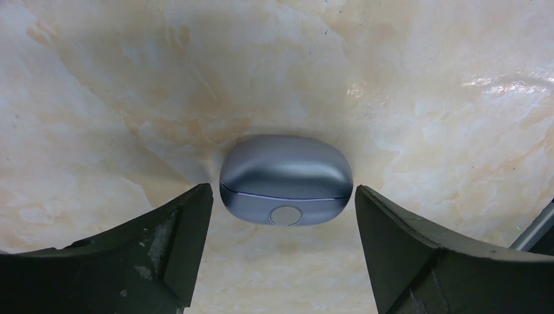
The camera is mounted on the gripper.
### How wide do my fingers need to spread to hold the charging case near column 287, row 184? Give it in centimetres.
4.3 cm

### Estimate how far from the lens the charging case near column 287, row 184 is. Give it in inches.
4.9 in

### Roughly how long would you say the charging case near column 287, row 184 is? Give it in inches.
2.4 in

